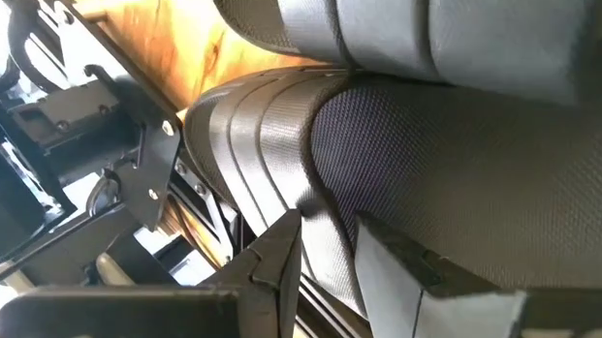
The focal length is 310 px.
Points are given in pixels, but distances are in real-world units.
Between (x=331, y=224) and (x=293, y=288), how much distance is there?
0.033 meters

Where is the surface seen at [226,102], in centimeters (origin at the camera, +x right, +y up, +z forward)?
(-3.2, 2.9, 13.6)

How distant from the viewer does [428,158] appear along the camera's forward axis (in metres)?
0.096

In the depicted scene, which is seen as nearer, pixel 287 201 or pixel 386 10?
pixel 386 10

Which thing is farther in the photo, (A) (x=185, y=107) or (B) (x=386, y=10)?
(A) (x=185, y=107)

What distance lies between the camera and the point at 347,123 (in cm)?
9.7

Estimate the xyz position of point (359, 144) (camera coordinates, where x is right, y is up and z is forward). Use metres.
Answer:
(0.018, 0.008, 0.099)

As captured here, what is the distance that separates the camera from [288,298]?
0.069m

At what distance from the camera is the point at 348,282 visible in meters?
0.114

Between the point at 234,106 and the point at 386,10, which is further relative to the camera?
the point at 234,106

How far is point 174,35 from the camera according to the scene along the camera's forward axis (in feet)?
0.623

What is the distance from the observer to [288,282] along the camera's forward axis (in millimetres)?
69

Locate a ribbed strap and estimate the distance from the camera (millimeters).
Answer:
[273, 130], 108 millimeters

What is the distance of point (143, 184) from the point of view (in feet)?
0.931

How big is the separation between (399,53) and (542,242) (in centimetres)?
7.5

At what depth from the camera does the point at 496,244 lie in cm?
9.8

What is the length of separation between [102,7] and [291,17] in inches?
7.86

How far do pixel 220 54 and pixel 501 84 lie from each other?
5.99 inches
